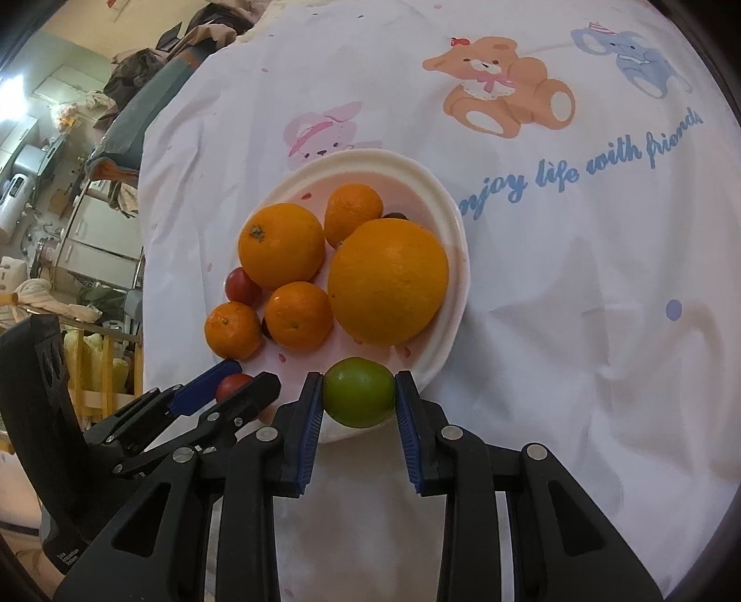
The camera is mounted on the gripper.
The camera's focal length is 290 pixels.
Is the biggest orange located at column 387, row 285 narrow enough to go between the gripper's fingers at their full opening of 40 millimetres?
No.
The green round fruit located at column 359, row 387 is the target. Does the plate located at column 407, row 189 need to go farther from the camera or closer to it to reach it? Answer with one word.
Closer.
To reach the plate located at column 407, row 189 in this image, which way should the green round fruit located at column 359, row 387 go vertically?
Up.
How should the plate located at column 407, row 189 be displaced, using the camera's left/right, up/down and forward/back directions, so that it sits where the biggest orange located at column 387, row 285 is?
18 millimetres left, 62 millimetres down, 43 millimetres back.
